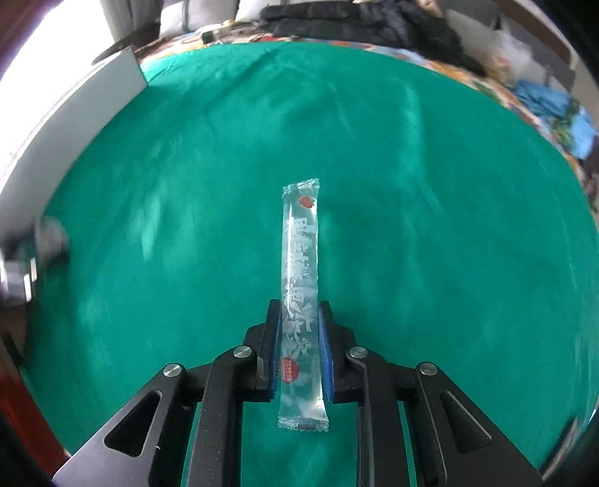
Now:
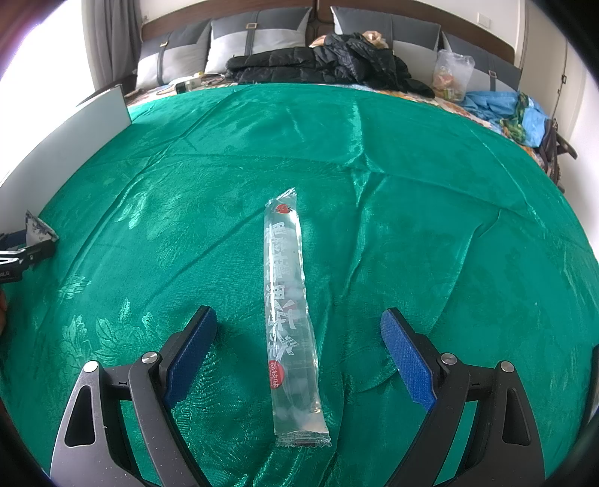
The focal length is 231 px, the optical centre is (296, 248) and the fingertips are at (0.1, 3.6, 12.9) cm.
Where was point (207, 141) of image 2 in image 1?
[232, 125]
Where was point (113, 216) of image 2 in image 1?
[124, 226]
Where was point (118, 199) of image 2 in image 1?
[128, 201]
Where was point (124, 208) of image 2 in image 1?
[135, 215]
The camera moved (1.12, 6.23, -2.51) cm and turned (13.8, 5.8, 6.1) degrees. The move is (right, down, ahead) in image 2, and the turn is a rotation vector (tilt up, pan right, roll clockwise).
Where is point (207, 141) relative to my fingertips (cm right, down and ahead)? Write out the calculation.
In image 1: (232, 125)
Lens distortion: large, but it mostly cancels out here
With the camera's turn undone = (232, 125) rotated by (-13.8, -5.8, -6.1) degrees = (204, 194)
Shift in y = 194 - 141 = 53 px
Pixels from centre = 194 - 248 = -54 px
Depth = (focal length × move down - pixels from centre × move ahead) / shift = (231 × 6.23 - (-54) × (-2.51)) / 53 = (1439.13 - 135.54) / 53 = 1303.59 / 53 = 24.6 cm
Right of the camera ≈ -10.9 cm
Down from the camera ≈ -13.1 cm
Offset = (right, down, depth) - fingertips = (-10.9, -13.1, 24.6) - (0.1, 3.6, 12.9) = (-11.0, -16.7, 11.7) cm
Between the fingers? no
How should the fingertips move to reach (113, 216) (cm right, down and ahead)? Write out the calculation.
In image 1: (124, 226)
Lens distortion: too large to triangulate
Estimated depth ≈ 16.4 cm
Right of the camera ≈ -17.0 cm
Down from the camera ≈ -2.9 cm
Offset = (right, down, depth) - fingertips = (-17.0, -2.9, 16.4) - (0.1, 3.6, 12.9) = (-17.1, -6.5, 3.5) cm
Between the fingers? no
